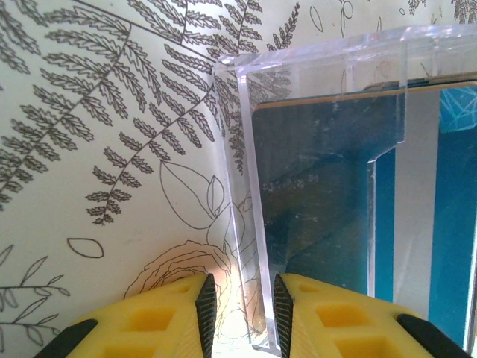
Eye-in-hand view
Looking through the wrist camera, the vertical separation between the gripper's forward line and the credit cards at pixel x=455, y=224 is 3.2 cm up.
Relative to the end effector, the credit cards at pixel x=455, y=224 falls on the right.
